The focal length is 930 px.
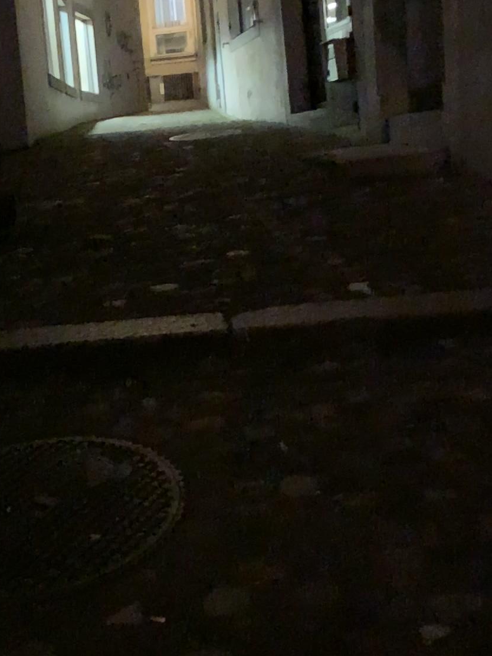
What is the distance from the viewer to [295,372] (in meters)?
2.97

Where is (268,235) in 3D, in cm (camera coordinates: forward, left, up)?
(433, -10, 43)

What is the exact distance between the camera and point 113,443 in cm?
261

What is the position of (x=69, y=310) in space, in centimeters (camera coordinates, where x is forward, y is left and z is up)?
(347, 65, 7)

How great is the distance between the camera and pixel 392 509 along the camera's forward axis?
2.26 m

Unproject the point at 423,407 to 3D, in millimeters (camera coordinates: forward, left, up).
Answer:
(2732, -510, -226)

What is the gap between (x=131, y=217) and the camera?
15.3ft

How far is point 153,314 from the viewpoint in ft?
11.2

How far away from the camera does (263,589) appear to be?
1.99 metres

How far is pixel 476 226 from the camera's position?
4260mm

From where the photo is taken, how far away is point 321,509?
227 centimetres

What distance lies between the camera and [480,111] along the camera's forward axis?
4.83 meters
